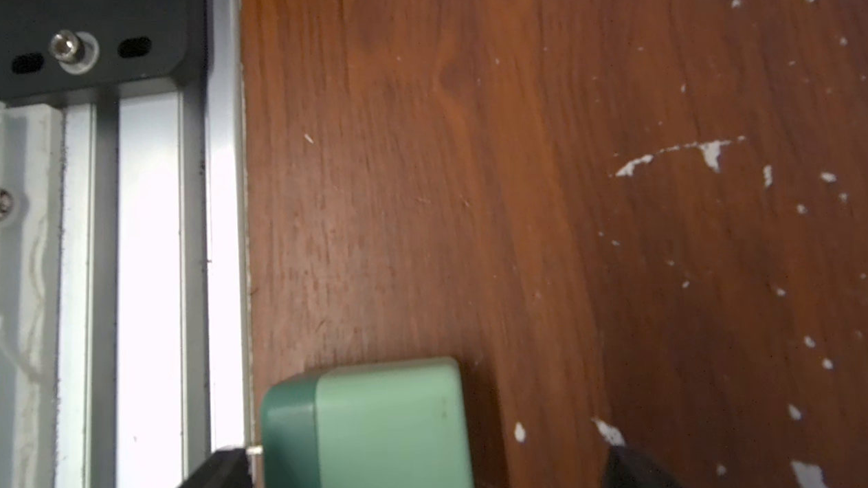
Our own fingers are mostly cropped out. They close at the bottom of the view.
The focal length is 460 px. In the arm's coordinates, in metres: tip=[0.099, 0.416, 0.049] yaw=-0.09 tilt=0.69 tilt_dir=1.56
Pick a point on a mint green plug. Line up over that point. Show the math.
Mint green plug: pixel (385, 478)
Spot straight below the gripper: (426, 477)
Gap right in the picture ≈ -0.009 m
Gap up in the picture ≈ -0.001 m
Picture right, in the arm's axes = (cos(yaw), sin(yaw)) = (cos(-0.09), sin(-0.09)) = (0.996, -0.090)
Picture up, in the arm's axes = (-sin(yaw), cos(yaw)) = (0.090, 0.996)
Move = gap right × picture right + gap up × picture up = -0.009 × (0.996, -0.090) + (-0.001) × (0.090, 0.996) = (-0.009, 0.000) m
Target = tip + move = (0.099, 0.416) + (-0.009, 0.000) = (0.090, 0.416) m
Distance to move = √((-0.009)² + 0.000²) = 0.009 m
Already lined up (within 0.02 m)? 0.009 < 0.02, so yes
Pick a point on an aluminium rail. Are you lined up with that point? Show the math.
Aluminium rail: pixel (150, 227)
Spot straight below the gripper: (426, 477)
Gap right in the picture ≈ -0.086 m
Gap up in the picture ≈ 0.055 m
Picture right, in the arm's axes = (cos(yaw), sin(yaw)) = (cos(-0.09), sin(-0.09)) = (0.996, -0.090)
Picture up, in the arm's axes = (-sin(yaw), cos(yaw)) = (0.090, 0.996)
Move = gap right × picture right + gap up × picture up = -0.086 × (0.996, -0.090) + 0.055 × (0.090, 0.996) = (-0.081, 0.063) m
Target = tip + move = (0.099, 0.416) + (-0.081, 0.063) = (0.018, 0.479) m
Distance to move = √((-0.081)² + 0.063²) = 0.103 m
Lined up (within 0.02 m)? 0.103 ≥ 0.02, so no
